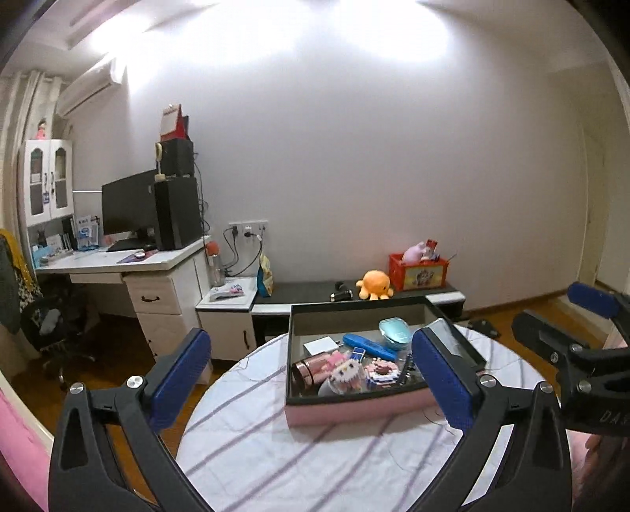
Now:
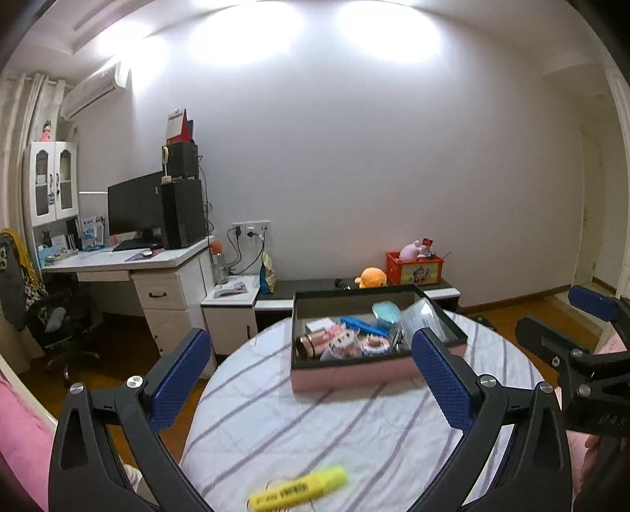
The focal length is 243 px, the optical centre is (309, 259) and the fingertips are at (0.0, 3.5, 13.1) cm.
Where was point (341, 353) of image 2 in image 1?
[343, 388]
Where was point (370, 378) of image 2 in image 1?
[377, 412]
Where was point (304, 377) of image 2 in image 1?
[300, 413]
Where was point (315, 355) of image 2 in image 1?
[314, 384]
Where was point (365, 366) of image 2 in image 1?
[370, 402]
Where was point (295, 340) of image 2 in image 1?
[291, 366]
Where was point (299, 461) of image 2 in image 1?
[294, 509]
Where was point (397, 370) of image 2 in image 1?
[407, 403]
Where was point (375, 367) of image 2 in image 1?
[382, 401]
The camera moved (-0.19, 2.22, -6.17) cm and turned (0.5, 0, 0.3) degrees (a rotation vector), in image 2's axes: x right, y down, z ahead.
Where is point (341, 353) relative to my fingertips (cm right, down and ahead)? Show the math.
In image 1: (343, 388)
Lens distortion: too large to triangulate
Depth ≈ 32.1 cm
Right of the camera ≈ 4.6 cm
Down from the camera ≈ 13.3 cm
From the fingertips = (right, down, depth) − fingertips = (4.6, 13.3, 32.1) − (0.0, 3.5, 13.1) = (4.6, 9.8, 19.0) cm
Between the fingers? no
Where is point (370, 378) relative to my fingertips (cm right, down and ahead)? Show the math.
In image 1: (377, 412)
Lens distortion: too large to triangulate
Depth ≈ 31.1 cm
Right of the camera ≈ 8.8 cm
Down from the camera ≈ 17.1 cm
From the fingertips = (right, down, depth) − fingertips = (8.8, 17.1, 31.1) − (0.0, 3.5, 13.1) = (8.8, 13.6, 18.0) cm
Between the fingers? no
